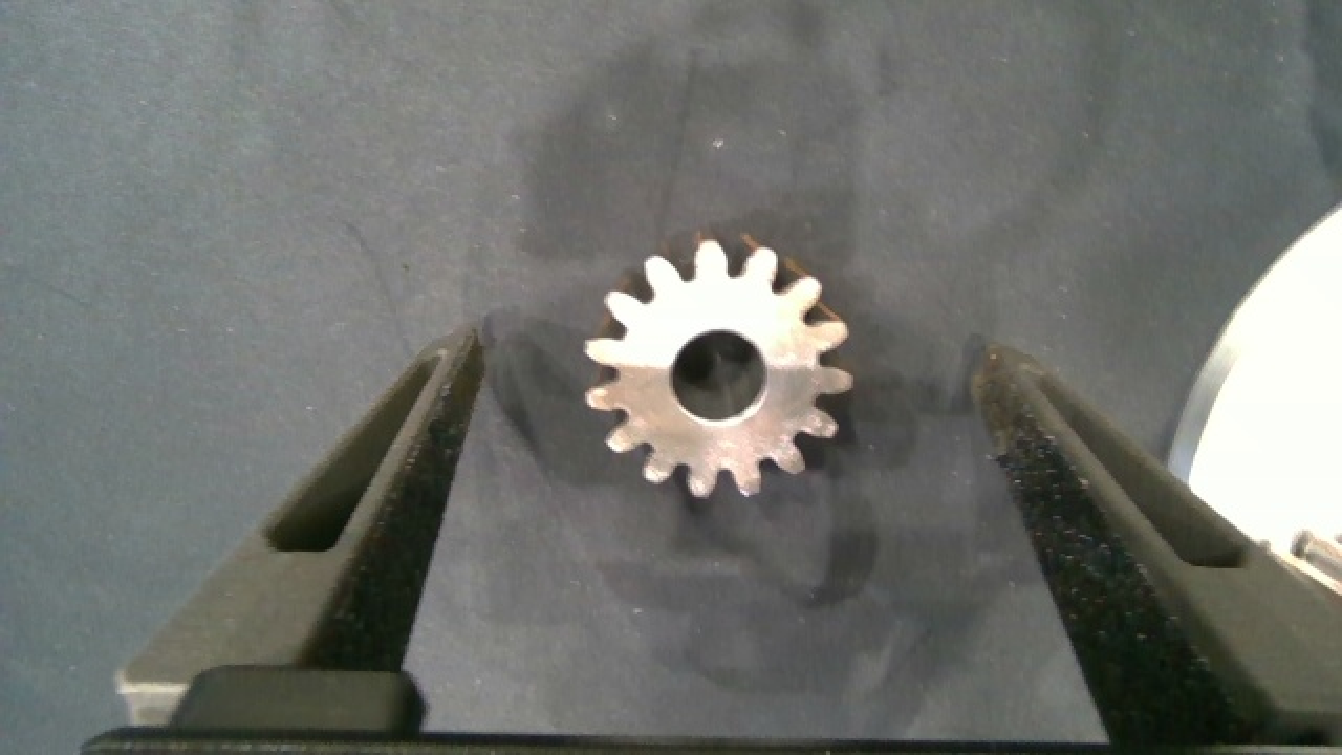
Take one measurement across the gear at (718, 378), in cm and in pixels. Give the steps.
True size ~ 3.7 cm
Edges: (712, 242), (722, 468)
Apparent size = sqrt((722 - 712)**2 + (468 - 242)**2) = 226 px
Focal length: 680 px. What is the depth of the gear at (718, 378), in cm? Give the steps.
Depth = focal length * true size / apparent size = 680 * 3.7 / 226 = 11.1 cm
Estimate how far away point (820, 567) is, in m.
0.147
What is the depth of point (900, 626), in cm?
15.1
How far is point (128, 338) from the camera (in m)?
0.132
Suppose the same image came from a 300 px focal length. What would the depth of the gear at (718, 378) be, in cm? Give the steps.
Depth = focal length * true size / apparent size = 300 * 3.7 / 226 = 4.9 cm
